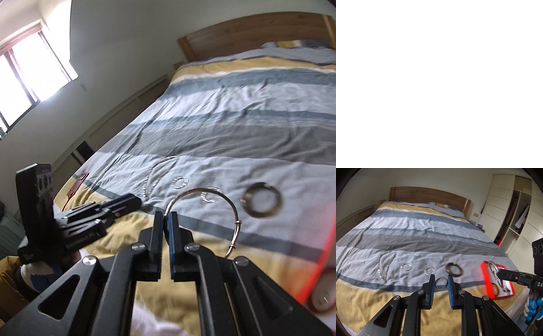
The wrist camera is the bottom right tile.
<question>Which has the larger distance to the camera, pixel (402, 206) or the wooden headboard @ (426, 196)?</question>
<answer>the wooden headboard @ (426, 196)</answer>
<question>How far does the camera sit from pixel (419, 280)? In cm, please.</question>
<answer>25.5 cm</answer>
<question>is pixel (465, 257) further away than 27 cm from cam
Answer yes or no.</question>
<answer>yes</answer>
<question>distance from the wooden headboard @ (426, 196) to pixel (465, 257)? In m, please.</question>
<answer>1.591 m</answer>
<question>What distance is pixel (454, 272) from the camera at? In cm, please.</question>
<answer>32.6 cm</answer>
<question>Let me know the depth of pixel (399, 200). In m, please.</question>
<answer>1.205 m</answer>
